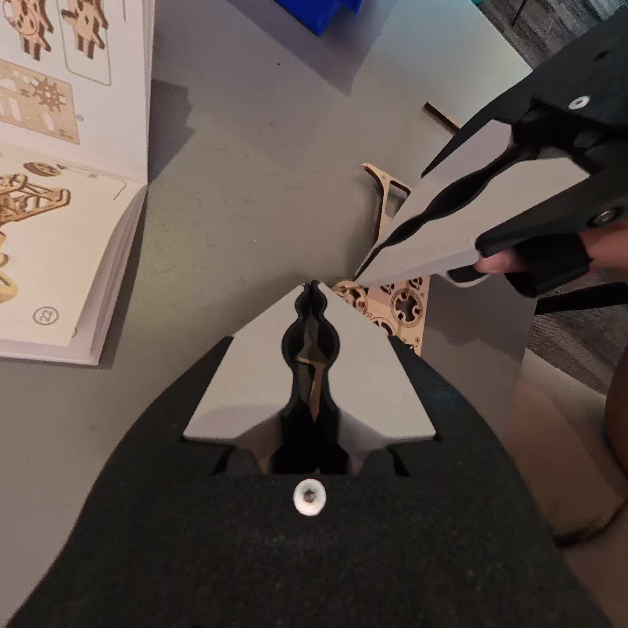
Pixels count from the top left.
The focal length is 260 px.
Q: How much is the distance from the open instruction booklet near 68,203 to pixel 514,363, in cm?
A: 28.2 centimetres
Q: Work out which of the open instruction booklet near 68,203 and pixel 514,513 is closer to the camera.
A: pixel 514,513
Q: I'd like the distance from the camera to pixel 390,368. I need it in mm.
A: 83 millimetres
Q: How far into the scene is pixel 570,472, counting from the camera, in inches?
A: 8.6 inches
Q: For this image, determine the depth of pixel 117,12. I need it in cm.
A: 9.7 centimetres
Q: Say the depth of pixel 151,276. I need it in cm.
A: 12.8 centimetres
